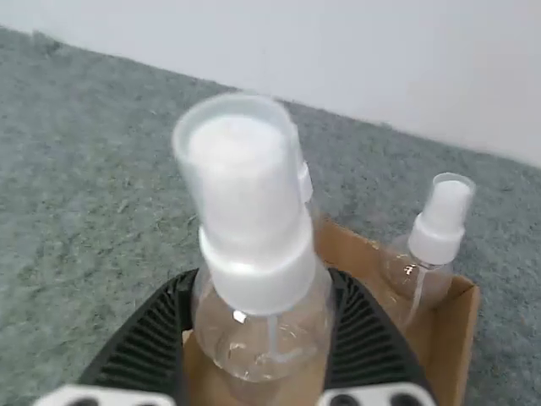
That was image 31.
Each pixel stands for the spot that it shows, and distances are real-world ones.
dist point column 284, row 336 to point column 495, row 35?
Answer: 16.8 in
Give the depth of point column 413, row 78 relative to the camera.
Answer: 18.4 in
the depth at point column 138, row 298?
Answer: 13.6 in
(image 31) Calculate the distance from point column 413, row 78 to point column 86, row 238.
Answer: 16.2 in
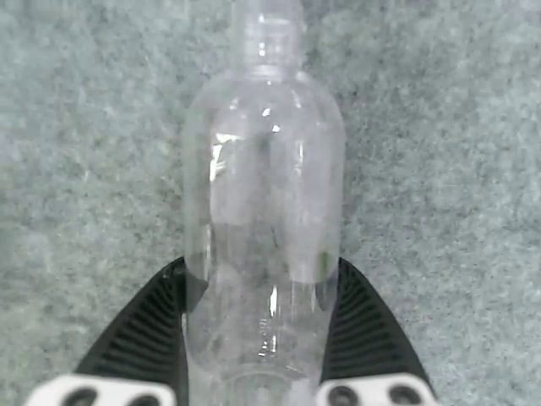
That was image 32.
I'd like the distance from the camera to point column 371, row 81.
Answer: 4.7 in
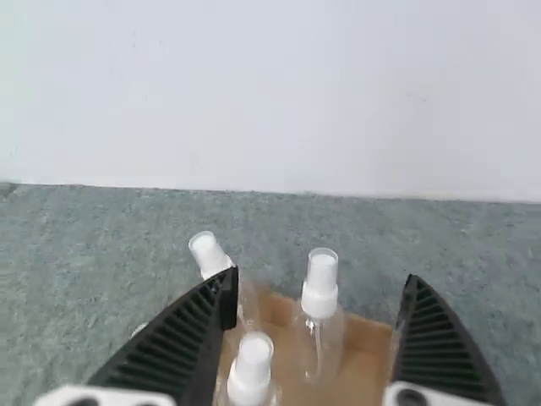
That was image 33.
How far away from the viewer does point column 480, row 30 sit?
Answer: 15.6 in
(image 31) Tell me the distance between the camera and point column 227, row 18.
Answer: 19.0 in
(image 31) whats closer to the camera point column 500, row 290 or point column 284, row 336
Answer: point column 284, row 336
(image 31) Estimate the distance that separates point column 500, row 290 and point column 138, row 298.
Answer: 13.8 in
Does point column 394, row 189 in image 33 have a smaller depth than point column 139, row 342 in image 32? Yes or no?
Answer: no
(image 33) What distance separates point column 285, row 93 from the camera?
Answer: 18.9 in
